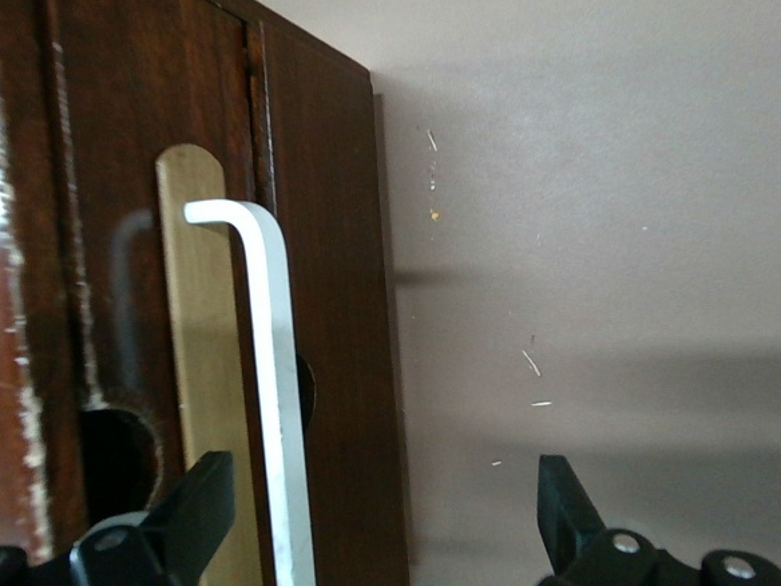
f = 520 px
> How far across, left or right, is the handle near (277,400) from the jaws in m? Round it.
left 0.04
> Please report the distance between the lens and the handle near (277,400). Use m. Round it.
0.17
